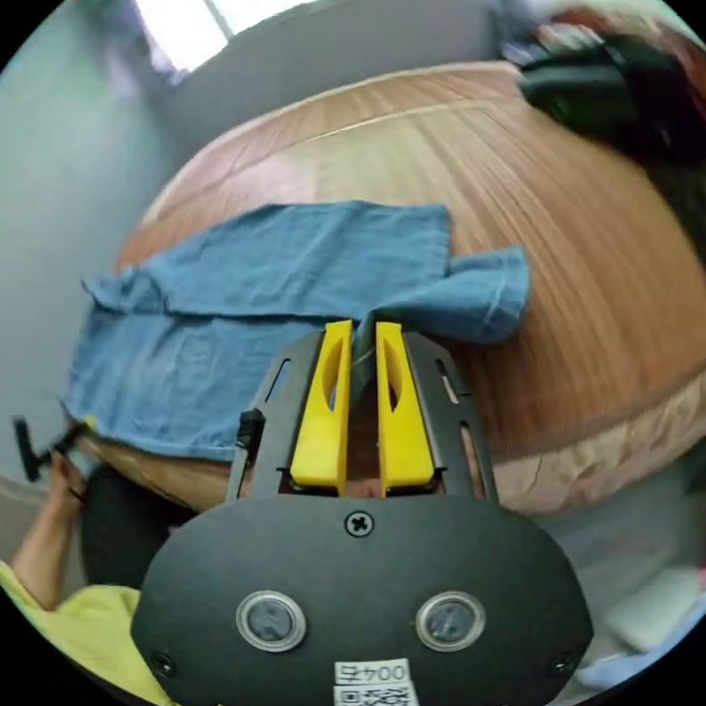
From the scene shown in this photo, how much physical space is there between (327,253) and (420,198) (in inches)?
7.24

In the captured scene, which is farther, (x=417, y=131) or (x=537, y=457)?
(x=417, y=131)

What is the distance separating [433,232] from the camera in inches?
12.58

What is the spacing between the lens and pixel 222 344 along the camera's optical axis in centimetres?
35.1

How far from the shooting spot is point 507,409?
216 mm

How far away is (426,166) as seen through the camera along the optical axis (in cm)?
38.8

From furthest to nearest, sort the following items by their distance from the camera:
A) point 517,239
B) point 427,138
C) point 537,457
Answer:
1. point 427,138
2. point 517,239
3. point 537,457

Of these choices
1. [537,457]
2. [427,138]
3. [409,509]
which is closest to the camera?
[409,509]

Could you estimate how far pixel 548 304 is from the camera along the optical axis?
237 mm

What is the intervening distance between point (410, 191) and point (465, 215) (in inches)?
4.45

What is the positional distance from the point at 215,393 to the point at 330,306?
0.661 ft

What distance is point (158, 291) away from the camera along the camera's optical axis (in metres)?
0.460

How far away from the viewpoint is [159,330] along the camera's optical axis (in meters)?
0.420

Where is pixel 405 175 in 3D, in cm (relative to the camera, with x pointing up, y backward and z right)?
(33.2, -39.2, 9.8)

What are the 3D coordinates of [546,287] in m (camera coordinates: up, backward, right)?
(0.077, -0.245, 0.238)

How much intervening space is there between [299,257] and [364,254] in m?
0.107

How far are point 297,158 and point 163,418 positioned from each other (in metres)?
0.690

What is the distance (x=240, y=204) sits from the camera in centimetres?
51.6

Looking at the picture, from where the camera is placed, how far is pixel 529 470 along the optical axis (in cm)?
19.1

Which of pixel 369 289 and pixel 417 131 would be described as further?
pixel 417 131

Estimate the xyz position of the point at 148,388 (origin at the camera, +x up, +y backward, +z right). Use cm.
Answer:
(-7.3, -37.2, -38.0)

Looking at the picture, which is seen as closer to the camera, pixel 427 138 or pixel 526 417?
pixel 526 417

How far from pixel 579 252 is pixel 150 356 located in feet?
2.473
